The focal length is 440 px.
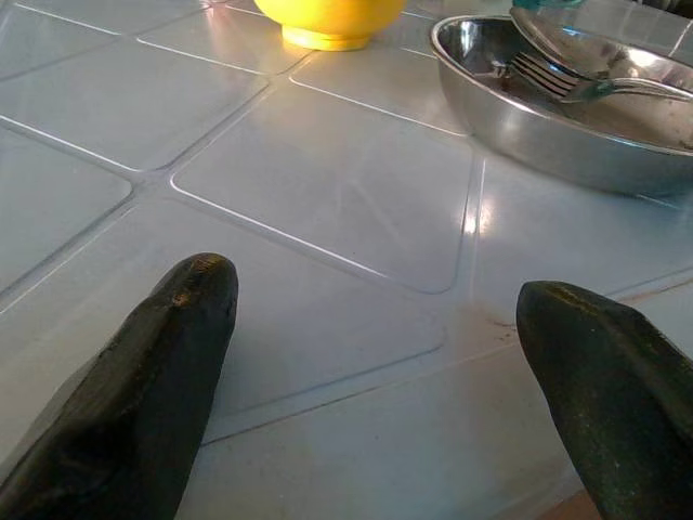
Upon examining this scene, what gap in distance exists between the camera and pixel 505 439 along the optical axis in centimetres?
9.7

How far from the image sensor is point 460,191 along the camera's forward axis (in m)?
0.173

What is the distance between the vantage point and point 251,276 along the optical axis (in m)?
0.126

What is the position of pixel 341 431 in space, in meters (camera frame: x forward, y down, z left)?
(0.095, 0.038, 0.002)

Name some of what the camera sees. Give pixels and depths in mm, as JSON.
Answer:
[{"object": "fork", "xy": [551, 74], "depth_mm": 234}]

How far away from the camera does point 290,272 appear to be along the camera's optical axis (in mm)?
129

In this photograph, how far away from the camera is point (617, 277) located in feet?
0.477

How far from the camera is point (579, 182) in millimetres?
183

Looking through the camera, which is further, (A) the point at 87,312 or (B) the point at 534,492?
(A) the point at 87,312

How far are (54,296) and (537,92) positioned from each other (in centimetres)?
23.7

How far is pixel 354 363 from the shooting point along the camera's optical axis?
0.354 ft

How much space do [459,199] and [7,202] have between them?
154mm

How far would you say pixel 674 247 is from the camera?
163 millimetres

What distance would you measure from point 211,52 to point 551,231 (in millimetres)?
214

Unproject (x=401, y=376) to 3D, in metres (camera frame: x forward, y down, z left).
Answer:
(0.107, 0.029, -0.012)

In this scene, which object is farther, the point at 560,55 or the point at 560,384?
the point at 560,55

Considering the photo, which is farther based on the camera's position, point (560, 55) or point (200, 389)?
point (560, 55)

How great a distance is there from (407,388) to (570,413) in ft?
0.119
